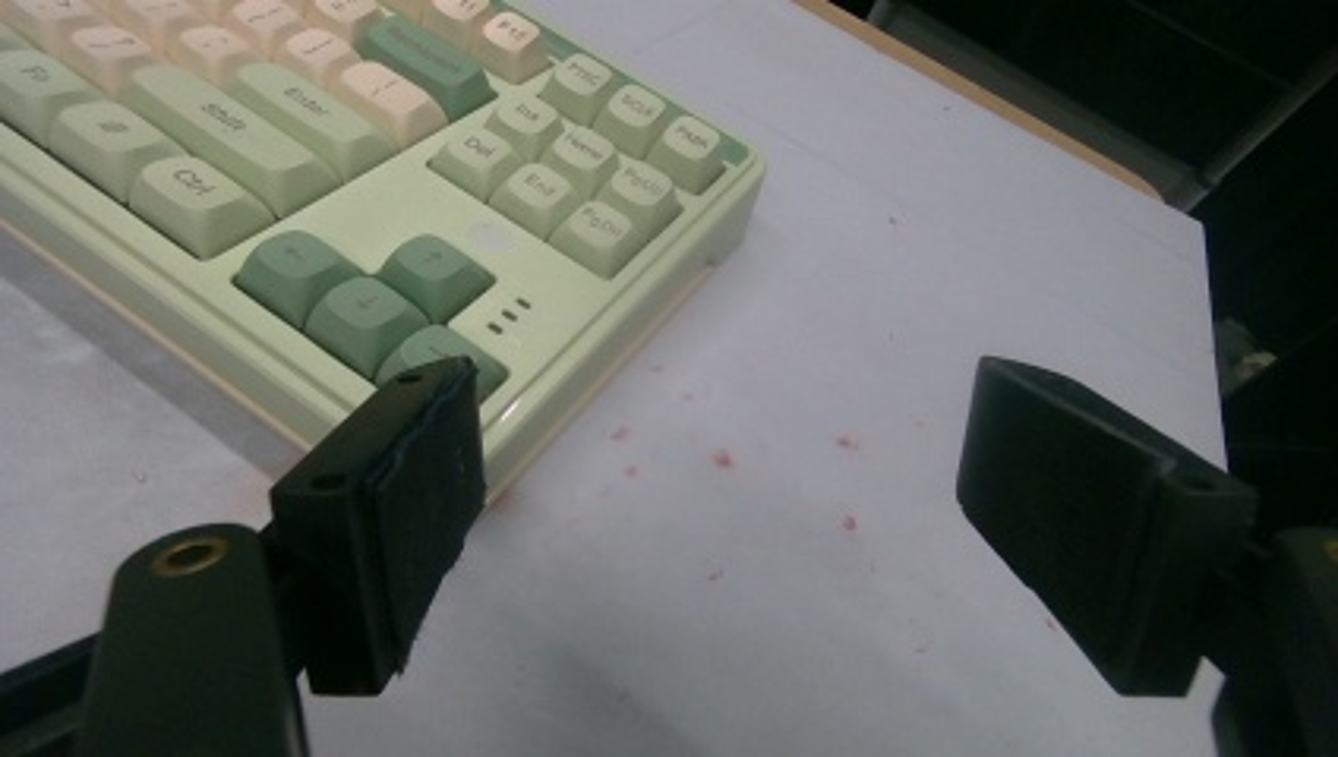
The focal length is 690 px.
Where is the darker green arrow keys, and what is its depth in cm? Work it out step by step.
Pixel: (364, 291)
Edges: (329, 290), (391, 349)
Span in the image = sqrt((391 - 329)^2 + (349 - 290)^2) = 86 px
Real span ≈ 1.7 cm
Distance = focal length * real span / span in the image = 690 * 1.7 / 86 = 13.6 cm
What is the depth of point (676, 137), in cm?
19.5
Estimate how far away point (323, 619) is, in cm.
6.7
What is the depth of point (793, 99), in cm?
32.4
